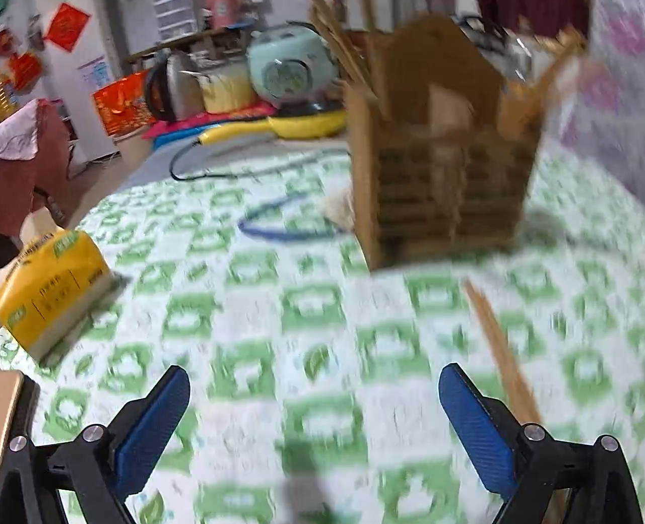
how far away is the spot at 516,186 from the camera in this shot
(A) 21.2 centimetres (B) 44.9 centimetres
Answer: A
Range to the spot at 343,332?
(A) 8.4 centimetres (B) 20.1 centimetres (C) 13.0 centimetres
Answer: B
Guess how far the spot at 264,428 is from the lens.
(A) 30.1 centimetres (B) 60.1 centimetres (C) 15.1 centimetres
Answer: C
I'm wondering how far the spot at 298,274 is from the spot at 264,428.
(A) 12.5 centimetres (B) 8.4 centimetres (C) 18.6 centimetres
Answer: A
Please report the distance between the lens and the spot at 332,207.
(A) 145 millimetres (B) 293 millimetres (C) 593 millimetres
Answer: B
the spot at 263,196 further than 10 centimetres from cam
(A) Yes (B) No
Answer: A
